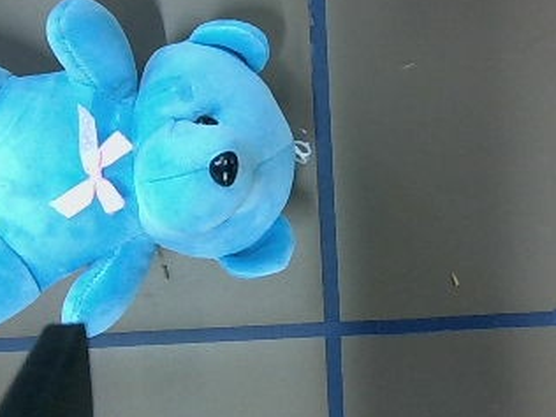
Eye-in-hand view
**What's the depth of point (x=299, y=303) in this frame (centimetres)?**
Approximately 50.3 centimetres.

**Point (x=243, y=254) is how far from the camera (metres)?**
Approximately 0.459 metres.

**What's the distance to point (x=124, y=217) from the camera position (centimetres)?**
Approximately 43.5 centimetres.

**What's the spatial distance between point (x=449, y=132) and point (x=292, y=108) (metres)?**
Approximately 0.093 metres.

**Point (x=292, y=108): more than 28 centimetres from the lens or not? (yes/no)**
Yes.

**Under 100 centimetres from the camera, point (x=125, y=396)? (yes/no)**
Yes.

